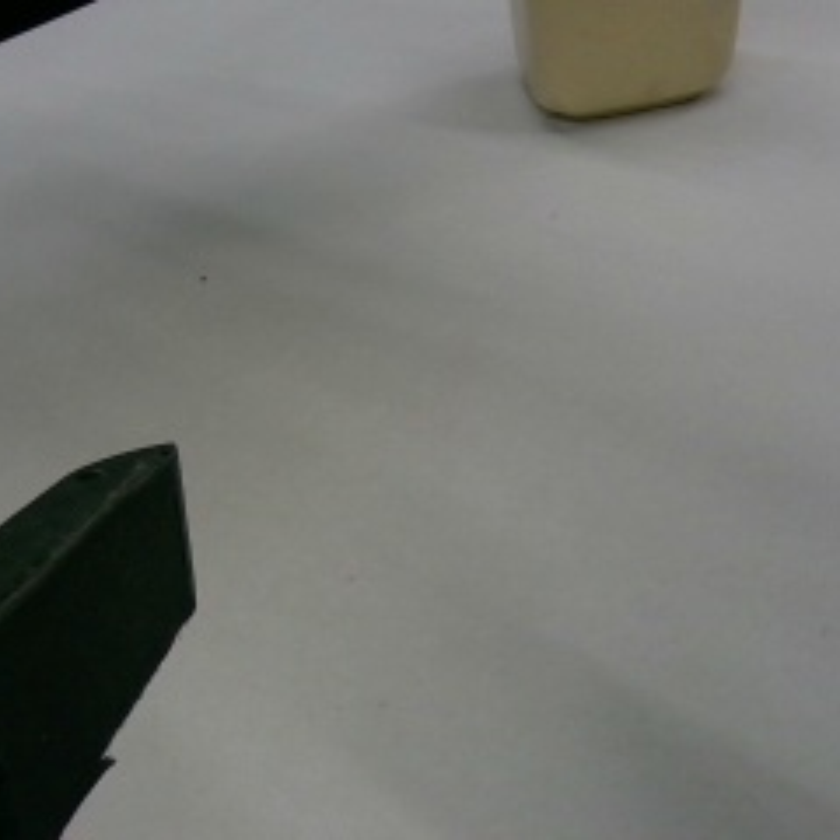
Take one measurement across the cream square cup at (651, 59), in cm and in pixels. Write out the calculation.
True size ≈ 8.2 cm
Endpoints: (519, 59), (729, 59)
Size in pixels = 729 - 519 = 210 px
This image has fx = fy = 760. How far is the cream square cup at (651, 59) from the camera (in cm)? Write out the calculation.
Depth = focal length × true size / size in pixels = 760 × 8.2 / 210 = 29.7 cm
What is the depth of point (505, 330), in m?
0.228
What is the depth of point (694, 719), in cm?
14.2
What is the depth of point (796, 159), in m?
0.270
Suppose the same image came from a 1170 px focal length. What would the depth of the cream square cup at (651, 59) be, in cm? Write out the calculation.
Depth = focal length × true size / size in pixels = 1170 × 8.2 / 210 = 45.7 cm
